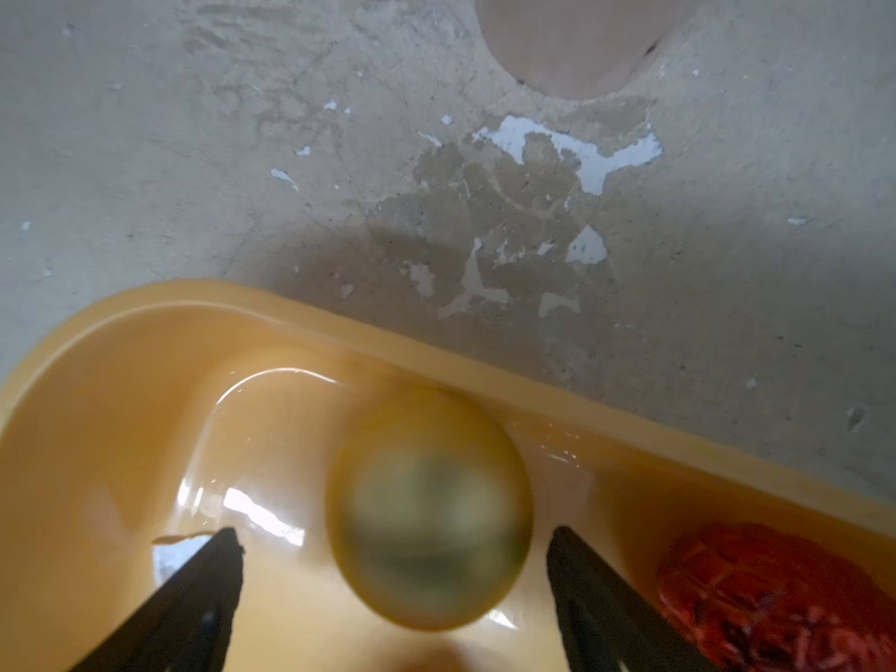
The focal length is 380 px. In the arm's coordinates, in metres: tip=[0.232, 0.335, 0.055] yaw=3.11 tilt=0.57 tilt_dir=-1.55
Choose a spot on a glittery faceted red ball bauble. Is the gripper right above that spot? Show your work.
Glittery faceted red ball bauble: at (765, 595)
Going straight down, the gripper lands at: (395, 551)
Error right in the picture ≈ 0.092 m
Error up in the picture ≈ -0.009 m
Picture right, in the arm's axes = (cos(yaw), sin(yaw)) = (cos(3.11), sin(3.11)) = (-1.000, 0.032)
Picture up, in the arm's axes = (-sin(yaw), cos(yaw)) = (-0.032, -1.000)
Move = error right × picture right + error up × picture up = 0.092 × (-1.000, 0.032) + (-0.009) × (-0.032, -1.000) = (-0.092, 0.012) m
Target = tip + move = (0.232, 0.335) + (-0.092, 0.012) = (0.140, 0.347) m
Length of the move = √((-0.092)² + 0.012²) = 0.093 m
Lined up (within 0.02 m)? 0.093 ≥ 0.02, so no
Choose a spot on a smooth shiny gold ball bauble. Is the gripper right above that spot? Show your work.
Smooth shiny gold ball bauble: at (430, 507)
Going straight down, the gripper lands at: (395, 551)
Error right in the picture ≈ 0.009 m
Error up in the picture ≈ 0.011 m
Picture right, in the arm's axes = (cos(yaw), sin(yaw)) = (cos(3.11), sin(3.11)) = (-1.000, 0.032)
Picture up, in the arm's axes = (-sin(yaw), cos(yaw)) = (-0.032, -1.000)
Move = error right × picture right + error up × picture up = 0.009 × (-1.000, 0.032) + 0.011 × (-0.032, -1.000) = (-0.009, -0.011) m
Target = tip + move = (0.232, 0.335) + (-0.009, -0.011) = (0.223, 0.324) m
Length of the move = √((-0.009)² + (-0.011)²) = 0.014 m
Lined up (within 0.02 m)? 0.014 < 0.02, so yes
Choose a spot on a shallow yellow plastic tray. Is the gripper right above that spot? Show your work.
Shallow yellow plastic tray: at (31, 379)
Going straight down, the gripper lands at: (395, 551)
Error right in the picture ≈ -0.076 m
Error up in the picture ≈ 0.040 m
Picture right, in the arm's axes = (cos(yaw), sin(yaw)) = (cos(3.11), sin(3.11)) = (-1.000, 0.032)
Picture up, in the arm's axes = (-sin(yaw), cos(yaw)) = (-0.032, -1.000)
Move = error right × picture right + error up × picture up = -0.076 × (-1.000, 0.032) + 0.040 × (-0.032, -1.000) = (0.075, -0.042) m
Target = tip + move = (0.232, 0.335) + (0.075, -0.042) = (0.307, 0.293) m
Length of the move = √(0.075² + (-0.042)²) = 0.086 m
Lined up (within 0.02 m)? 0.086 ≥ 0.02, so no
